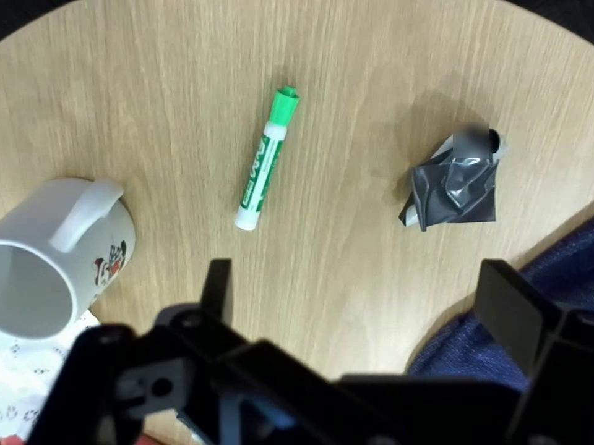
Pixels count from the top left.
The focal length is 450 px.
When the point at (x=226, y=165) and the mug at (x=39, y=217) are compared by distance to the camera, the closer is the mug at (x=39, y=217).
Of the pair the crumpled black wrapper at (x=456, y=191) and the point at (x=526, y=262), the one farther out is the point at (x=526, y=262).
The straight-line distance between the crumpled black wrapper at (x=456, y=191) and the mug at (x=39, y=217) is 29cm.
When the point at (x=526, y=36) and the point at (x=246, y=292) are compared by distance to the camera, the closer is the point at (x=526, y=36).
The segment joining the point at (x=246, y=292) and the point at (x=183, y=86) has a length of 19cm.
